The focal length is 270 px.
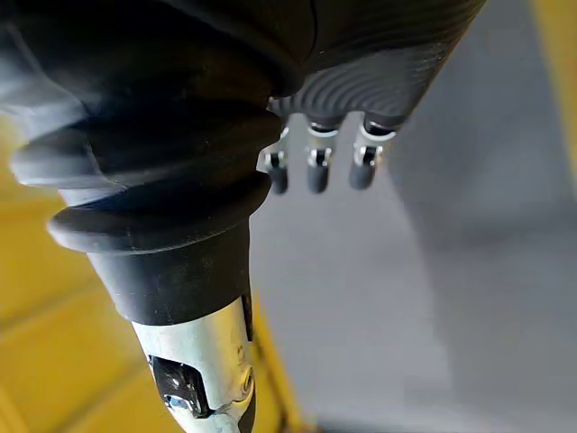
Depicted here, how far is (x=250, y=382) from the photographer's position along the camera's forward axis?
0.11 m

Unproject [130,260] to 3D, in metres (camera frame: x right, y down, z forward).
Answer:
(-0.037, 0.008, 0.068)

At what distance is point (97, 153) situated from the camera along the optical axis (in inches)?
1.90

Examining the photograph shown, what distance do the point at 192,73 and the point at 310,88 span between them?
0.05 metres

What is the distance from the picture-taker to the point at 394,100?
3.95 inches

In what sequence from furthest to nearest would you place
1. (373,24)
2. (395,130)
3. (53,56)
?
(395,130) → (373,24) → (53,56)

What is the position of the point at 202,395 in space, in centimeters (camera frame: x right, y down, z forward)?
(-2.6, 5.6, 9.1)

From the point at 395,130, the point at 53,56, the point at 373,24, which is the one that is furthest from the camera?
the point at 395,130

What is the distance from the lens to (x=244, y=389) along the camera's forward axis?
10.2 centimetres

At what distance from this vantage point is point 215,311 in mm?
83

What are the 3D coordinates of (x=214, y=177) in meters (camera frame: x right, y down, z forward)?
(-0.015, -0.011, 0.062)

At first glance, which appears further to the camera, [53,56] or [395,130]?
[395,130]

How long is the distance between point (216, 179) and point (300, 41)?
0.04m

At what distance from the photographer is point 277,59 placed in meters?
0.06

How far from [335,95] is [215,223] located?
0.209 feet

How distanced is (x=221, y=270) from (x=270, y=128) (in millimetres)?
41

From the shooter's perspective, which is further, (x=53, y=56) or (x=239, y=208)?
(x=239, y=208)

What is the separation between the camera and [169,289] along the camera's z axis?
0.07 m

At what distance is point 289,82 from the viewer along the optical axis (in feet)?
0.23

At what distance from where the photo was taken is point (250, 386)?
10.6 centimetres

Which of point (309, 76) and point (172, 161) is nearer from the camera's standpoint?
point (172, 161)

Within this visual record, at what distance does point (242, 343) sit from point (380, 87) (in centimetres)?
9.9

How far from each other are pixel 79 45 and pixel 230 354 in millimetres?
88
